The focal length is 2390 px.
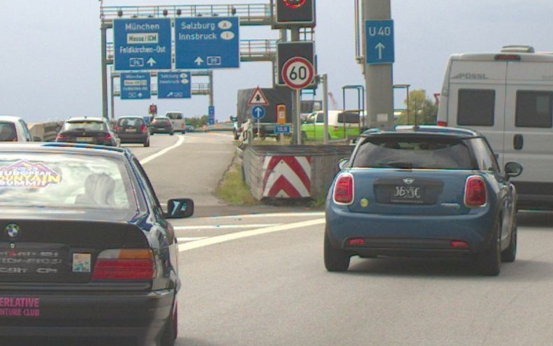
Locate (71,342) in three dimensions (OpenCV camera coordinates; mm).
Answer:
(-1030, 842, 12006)

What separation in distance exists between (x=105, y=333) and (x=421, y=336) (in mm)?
5242

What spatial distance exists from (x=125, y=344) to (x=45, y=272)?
0.57m

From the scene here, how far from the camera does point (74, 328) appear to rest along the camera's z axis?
1204 cm

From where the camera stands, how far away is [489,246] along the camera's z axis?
898 inches

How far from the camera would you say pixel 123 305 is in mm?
12109

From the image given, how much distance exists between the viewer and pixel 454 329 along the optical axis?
1731cm

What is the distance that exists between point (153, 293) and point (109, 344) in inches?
13.4

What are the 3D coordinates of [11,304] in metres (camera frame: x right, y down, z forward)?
(-1.34, 0.66, 12.09)

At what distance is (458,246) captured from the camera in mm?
22795

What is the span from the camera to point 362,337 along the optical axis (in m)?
16.6

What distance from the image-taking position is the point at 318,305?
64.0 ft

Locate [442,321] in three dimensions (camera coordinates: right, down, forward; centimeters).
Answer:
(124, 111, 1805)

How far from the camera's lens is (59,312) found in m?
12.0

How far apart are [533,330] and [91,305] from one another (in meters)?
6.07

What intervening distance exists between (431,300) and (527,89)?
14.5 m

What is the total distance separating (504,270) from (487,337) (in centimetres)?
634

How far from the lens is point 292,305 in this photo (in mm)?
19213
